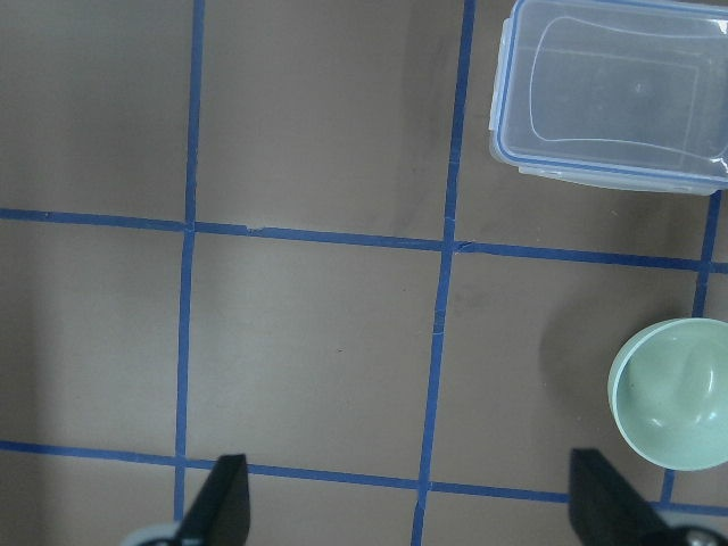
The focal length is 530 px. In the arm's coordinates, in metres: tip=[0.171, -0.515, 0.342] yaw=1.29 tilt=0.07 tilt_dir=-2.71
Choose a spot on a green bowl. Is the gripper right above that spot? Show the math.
Green bowl: at (668, 375)
Where the gripper would land: (396, 311)
Gap right in the picture ≈ 0.254 m
Gap up in the picture ≈ -0.064 m
Picture right, in the arm's axes = (cos(yaw), sin(yaw)) = (cos(1.29), sin(1.29)) = (0.277, 0.961)
Picture up, in the arm's axes = (-sin(yaw), cos(yaw)) = (-0.961, 0.277)
Move = gap right × picture right + gap up × picture up = 0.254 × (0.277, 0.961) + (-0.064) × (-0.961, 0.277) = (0.132, 0.226) m
Target = tip + move = (0.171, -0.515) + (0.132, 0.226) = (0.303, -0.289) m
Distance to move = √(0.132² + 0.226²) = 0.262 m
Lined up (within 0.02 m)? 0.262 ≥ 0.02, so no
